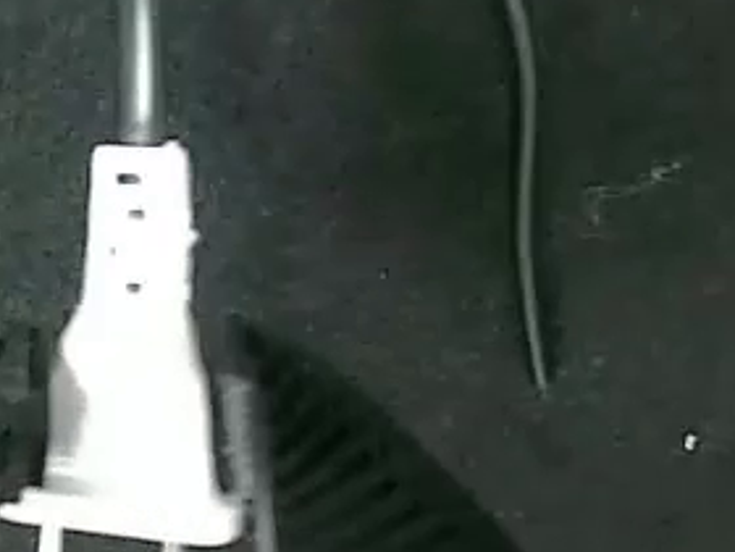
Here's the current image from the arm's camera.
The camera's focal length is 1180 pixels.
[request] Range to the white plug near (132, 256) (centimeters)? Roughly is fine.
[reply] 12 cm
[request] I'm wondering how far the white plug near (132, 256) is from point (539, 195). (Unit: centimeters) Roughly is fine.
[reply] 7 cm
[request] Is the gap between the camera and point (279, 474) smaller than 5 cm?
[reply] no
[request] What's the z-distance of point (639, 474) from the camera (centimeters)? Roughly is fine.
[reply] 19 cm
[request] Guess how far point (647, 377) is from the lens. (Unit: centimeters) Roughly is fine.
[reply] 18 cm
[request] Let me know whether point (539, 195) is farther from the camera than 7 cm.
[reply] yes
